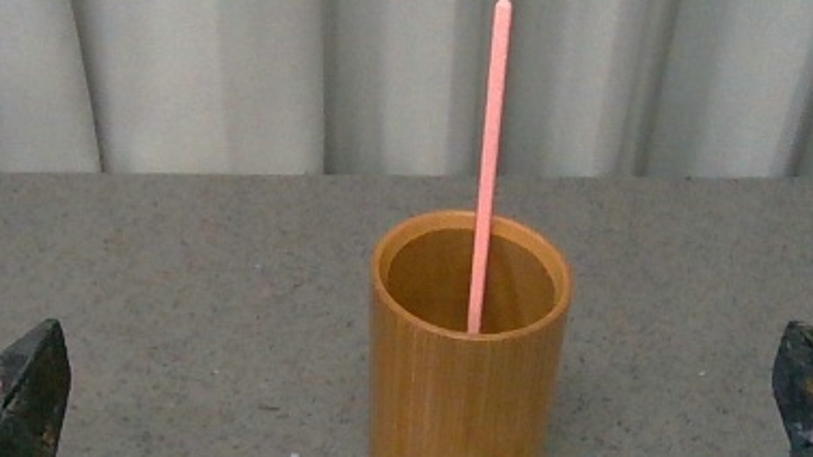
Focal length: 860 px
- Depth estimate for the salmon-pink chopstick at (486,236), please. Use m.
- It's about 0.378 metres away.
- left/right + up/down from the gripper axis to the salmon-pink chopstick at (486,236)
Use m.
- It's 0.058 metres to the right and 0.152 metres down.
